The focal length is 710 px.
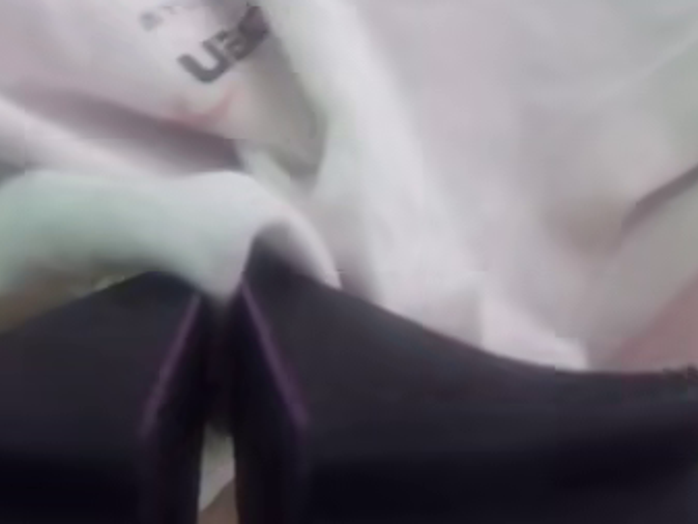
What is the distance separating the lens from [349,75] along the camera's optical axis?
0.13m

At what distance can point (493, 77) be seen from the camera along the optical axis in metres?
0.15

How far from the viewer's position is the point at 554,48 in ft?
0.52

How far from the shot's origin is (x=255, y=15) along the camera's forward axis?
0.444ft

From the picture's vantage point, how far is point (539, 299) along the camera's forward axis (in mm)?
158

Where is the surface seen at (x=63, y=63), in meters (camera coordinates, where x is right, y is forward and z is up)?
(-0.049, 0.112, 0.033)

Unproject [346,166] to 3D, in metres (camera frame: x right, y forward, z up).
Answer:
(0.000, 0.126, 0.017)

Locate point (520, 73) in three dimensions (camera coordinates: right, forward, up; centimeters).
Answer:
(4.0, 15.7, 4.1)

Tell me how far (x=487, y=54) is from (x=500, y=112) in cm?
1.3

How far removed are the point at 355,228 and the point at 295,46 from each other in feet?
0.12

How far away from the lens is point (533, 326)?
0.16 meters

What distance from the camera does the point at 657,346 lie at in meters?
0.19

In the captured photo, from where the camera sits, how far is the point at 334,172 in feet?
0.41

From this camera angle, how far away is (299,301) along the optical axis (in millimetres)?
80
